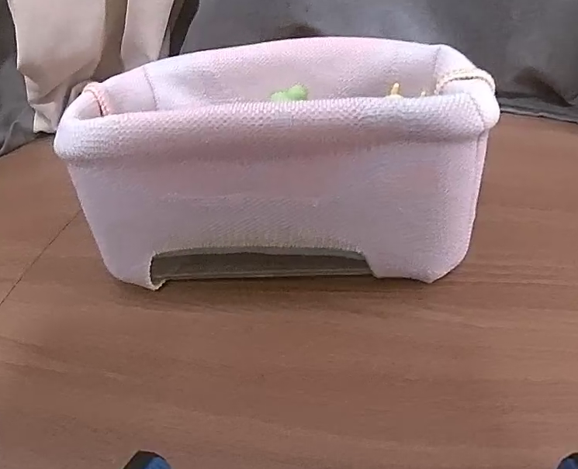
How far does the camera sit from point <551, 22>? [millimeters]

434 millimeters

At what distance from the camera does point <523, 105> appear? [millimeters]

528 millimeters

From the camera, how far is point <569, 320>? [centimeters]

22.8 centimeters

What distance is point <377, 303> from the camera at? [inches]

10.1 inches

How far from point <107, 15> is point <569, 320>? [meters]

0.588 meters

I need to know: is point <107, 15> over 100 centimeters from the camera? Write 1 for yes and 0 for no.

0

